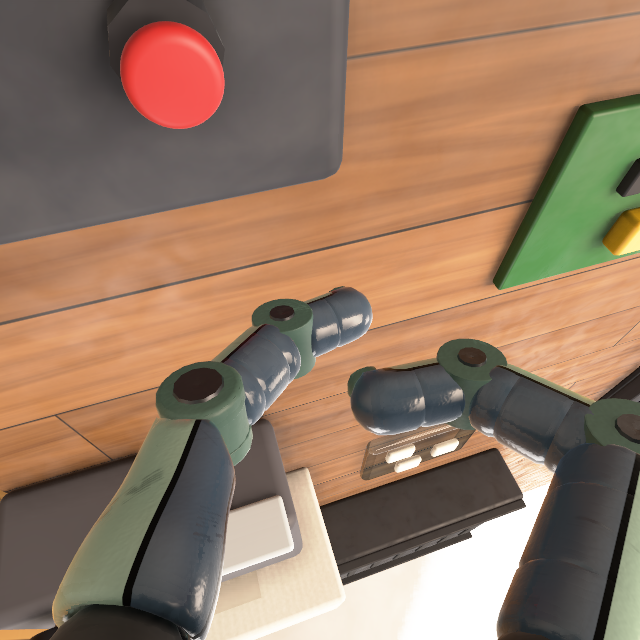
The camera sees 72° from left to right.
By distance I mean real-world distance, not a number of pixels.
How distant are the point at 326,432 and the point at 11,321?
43.8cm

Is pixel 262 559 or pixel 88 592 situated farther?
pixel 262 559

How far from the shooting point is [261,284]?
33.0 cm

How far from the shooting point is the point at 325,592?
2.041 feet

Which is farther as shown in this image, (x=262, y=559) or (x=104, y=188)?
(x=262, y=559)

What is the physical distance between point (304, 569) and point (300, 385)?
33.0 cm

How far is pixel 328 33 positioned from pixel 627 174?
0.970 feet

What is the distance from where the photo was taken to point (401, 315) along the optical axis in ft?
1.414

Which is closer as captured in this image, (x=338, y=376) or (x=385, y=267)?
(x=385, y=267)

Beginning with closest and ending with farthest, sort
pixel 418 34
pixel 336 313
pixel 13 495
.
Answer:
1. pixel 336 313
2. pixel 418 34
3. pixel 13 495

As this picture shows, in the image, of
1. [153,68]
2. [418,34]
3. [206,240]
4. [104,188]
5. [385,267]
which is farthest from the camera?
[385,267]

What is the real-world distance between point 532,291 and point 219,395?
0.484 meters

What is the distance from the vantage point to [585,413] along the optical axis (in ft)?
0.189

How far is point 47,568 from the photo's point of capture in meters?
0.422

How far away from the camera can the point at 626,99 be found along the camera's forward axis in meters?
0.286

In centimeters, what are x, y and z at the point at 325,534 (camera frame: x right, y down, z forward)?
(0.8, 32.8, 66.6)

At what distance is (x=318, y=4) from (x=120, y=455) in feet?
1.581

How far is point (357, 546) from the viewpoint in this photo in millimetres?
955

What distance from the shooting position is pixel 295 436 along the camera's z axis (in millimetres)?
607

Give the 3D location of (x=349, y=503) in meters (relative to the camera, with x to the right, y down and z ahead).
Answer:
(0.068, 0.423, 1.006)

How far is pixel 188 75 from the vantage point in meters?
0.120

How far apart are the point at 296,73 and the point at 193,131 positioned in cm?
4.4

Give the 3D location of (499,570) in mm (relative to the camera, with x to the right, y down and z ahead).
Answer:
(1125, 1570, 2733)
